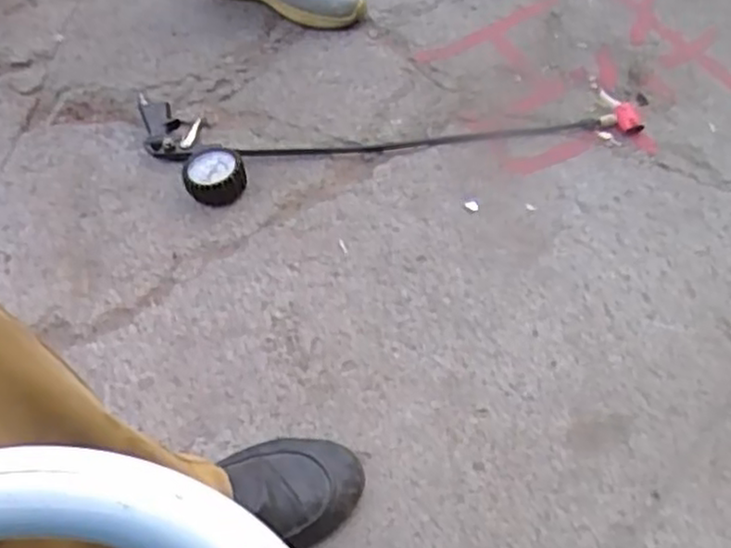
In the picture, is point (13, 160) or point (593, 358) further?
point (13, 160)

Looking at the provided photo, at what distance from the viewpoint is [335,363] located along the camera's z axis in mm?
763

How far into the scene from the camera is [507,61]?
1.025 meters

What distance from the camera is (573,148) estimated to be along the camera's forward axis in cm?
91.2

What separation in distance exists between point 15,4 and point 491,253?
84.2 cm

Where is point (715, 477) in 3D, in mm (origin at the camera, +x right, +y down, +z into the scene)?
(330, 192, 680)

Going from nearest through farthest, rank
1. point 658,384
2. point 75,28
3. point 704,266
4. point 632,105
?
point 658,384 → point 704,266 → point 632,105 → point 75,28

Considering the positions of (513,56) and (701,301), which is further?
(513,56)

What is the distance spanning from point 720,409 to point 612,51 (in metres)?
0.532

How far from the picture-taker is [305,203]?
0.889m

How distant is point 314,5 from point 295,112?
18.4 centimetres

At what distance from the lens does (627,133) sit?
0.911 metres

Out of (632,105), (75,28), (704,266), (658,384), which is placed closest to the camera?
(658,384)

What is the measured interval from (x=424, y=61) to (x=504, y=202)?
0.889ft

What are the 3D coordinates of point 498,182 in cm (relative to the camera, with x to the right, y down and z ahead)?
(16.2, -11.0, 88.4)

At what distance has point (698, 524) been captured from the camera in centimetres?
65.8

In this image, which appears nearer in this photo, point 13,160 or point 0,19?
point 13,160

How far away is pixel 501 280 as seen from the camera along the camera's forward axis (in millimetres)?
813

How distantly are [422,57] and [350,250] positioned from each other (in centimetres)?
34.1

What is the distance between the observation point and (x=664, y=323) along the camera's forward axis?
77.2 cm

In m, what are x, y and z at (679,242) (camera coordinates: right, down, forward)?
(0.363, -0.036, 0.836)

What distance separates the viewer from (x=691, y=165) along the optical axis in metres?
0.884

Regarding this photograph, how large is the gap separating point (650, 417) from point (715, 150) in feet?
1.213
